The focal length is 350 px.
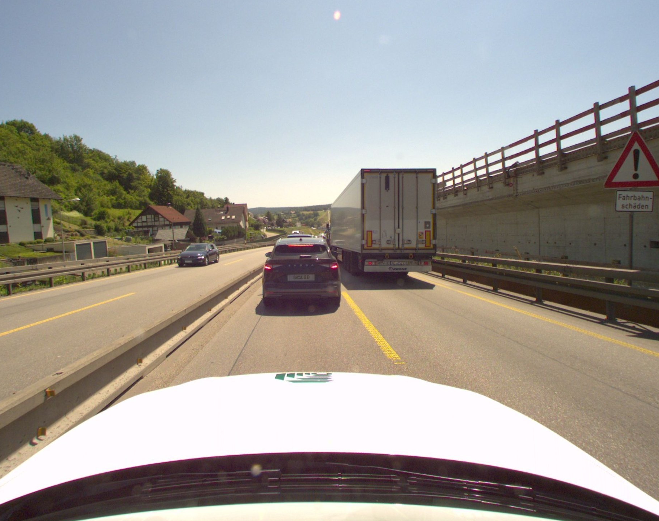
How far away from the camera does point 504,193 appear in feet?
53.8

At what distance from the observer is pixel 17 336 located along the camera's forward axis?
5712 millimetres

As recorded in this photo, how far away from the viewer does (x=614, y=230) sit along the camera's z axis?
12.3m

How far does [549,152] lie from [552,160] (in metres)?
0.39

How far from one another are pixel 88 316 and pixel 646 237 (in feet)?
49.9

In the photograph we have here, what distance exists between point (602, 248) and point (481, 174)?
6.64 metres

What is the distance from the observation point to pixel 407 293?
9.94m

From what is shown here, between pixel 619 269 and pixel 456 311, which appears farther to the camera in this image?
pixel 619 269

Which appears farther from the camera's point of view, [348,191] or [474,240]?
[474,240]

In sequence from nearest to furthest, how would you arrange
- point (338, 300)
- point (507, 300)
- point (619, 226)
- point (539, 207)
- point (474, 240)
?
1. point (338, 300)
2. point (507, 300)
3. point (619, 226)
4. point (539, 207)
5. point (474, 240)

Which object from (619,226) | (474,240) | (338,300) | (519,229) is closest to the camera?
(338,300)

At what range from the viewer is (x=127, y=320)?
6892 mm

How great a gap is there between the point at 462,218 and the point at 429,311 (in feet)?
56.9

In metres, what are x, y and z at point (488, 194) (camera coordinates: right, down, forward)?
(7.69, -3.22, 17.78)

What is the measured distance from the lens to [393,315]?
23.6ft

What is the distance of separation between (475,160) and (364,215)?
9.53 metres

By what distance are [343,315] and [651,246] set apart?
10.1 m

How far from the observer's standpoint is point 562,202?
557 inches

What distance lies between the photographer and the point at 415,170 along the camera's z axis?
11835 millimetres

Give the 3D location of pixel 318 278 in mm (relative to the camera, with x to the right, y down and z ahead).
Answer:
(-266, 362, 7407)

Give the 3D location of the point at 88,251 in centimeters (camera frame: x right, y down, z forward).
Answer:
(-2926, -110, 4006)

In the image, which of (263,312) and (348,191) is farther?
(348,191)

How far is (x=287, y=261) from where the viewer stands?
7.36 m
